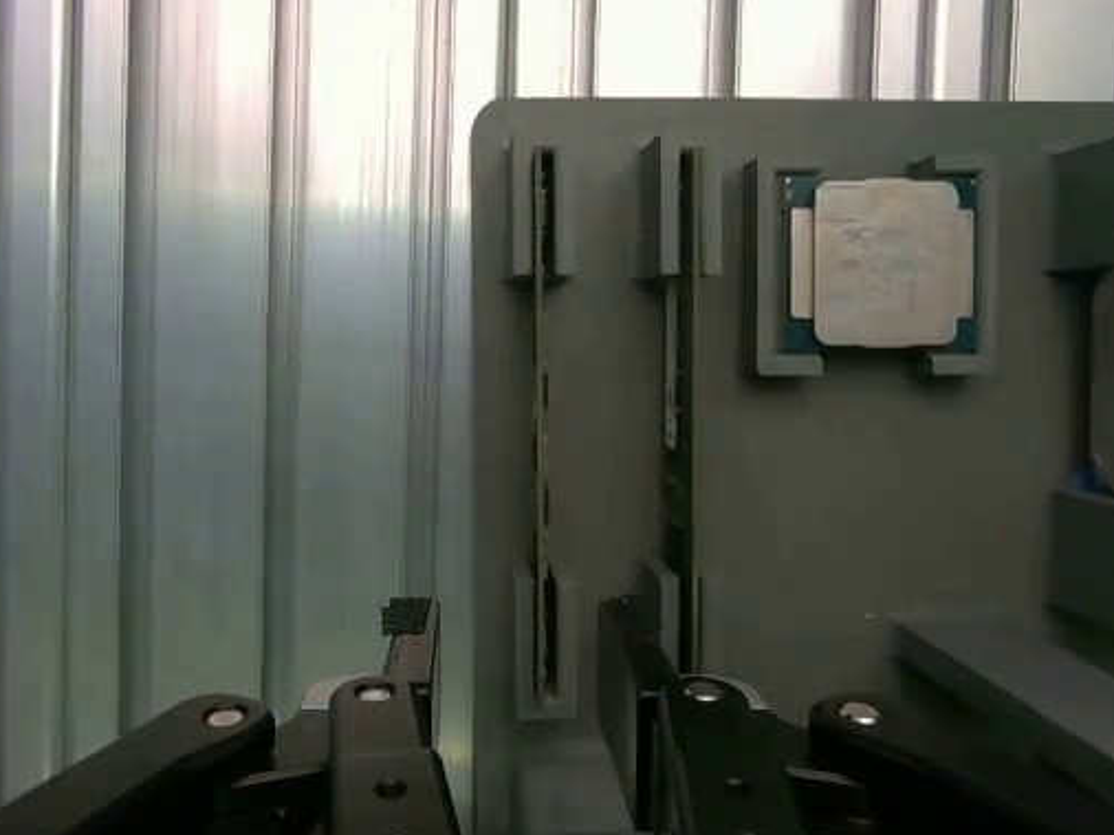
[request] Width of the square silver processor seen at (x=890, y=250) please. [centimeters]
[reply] 4.8 centimeters
